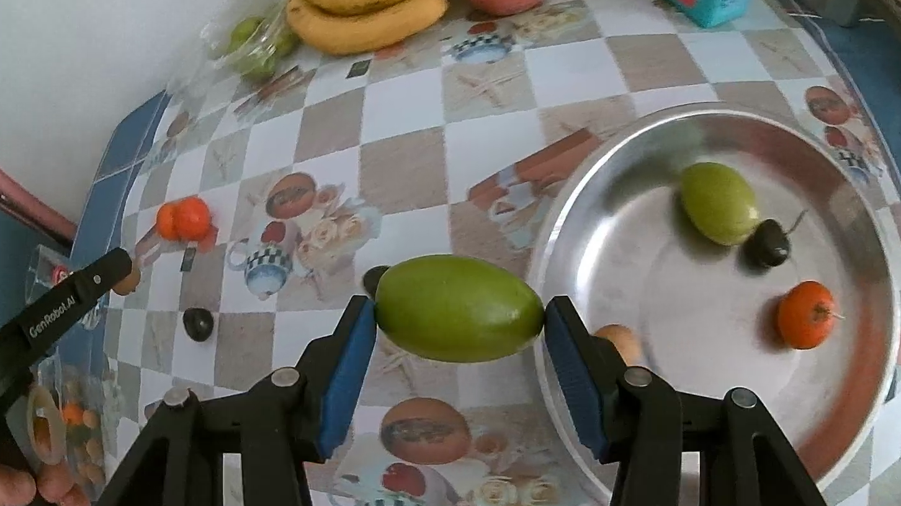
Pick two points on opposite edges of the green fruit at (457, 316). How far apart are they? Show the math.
True size ≈ 3.3 cm
Edges: (452, 361), (466, 257)
Size in pixels = √((466 - 452)² + (361 - 257)²) = 105 px
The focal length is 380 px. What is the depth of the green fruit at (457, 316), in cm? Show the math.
Depth = focal length · true size / size in pixels = 380 · 3.3 / 105 = 11.9 cm
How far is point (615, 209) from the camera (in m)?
0.199
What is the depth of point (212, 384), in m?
0.229
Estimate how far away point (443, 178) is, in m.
0.247
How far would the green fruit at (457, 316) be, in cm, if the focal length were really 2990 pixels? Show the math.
Depth = focal length · true size / size in pixels = 2990 · 3.3 / 105 = 94.0 cm
